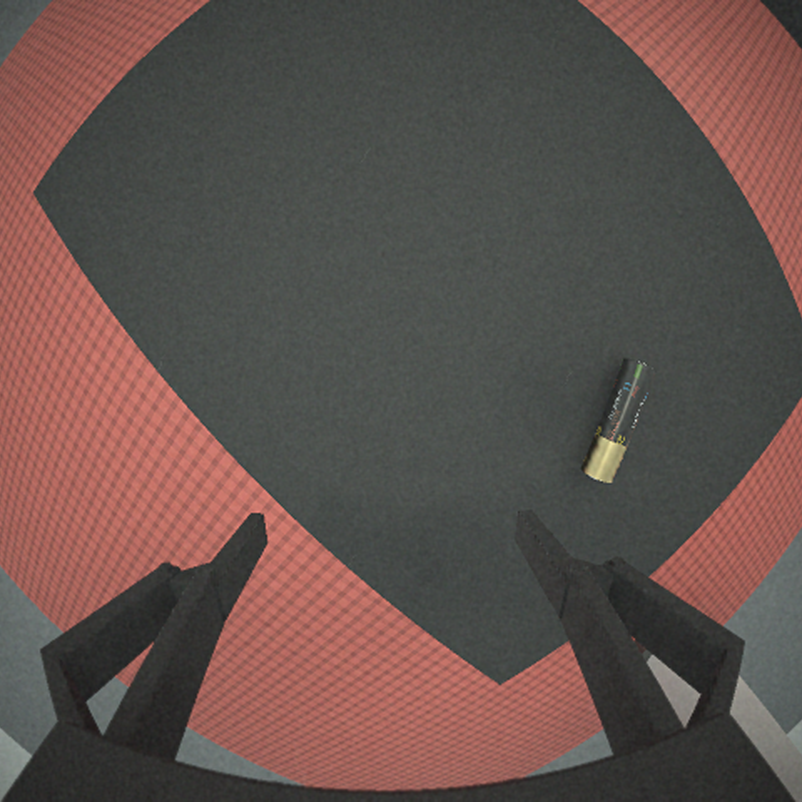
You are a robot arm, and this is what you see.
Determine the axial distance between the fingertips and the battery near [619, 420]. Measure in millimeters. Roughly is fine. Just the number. 42
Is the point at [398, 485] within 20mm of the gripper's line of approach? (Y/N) Y.
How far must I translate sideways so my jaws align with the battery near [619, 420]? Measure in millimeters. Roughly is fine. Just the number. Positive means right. 126
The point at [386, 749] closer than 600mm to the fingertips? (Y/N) Y.
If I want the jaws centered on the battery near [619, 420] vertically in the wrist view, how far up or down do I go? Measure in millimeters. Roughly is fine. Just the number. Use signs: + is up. 37
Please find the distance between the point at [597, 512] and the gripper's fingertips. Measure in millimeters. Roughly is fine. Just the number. 149
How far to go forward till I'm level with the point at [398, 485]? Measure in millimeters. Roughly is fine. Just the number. 63
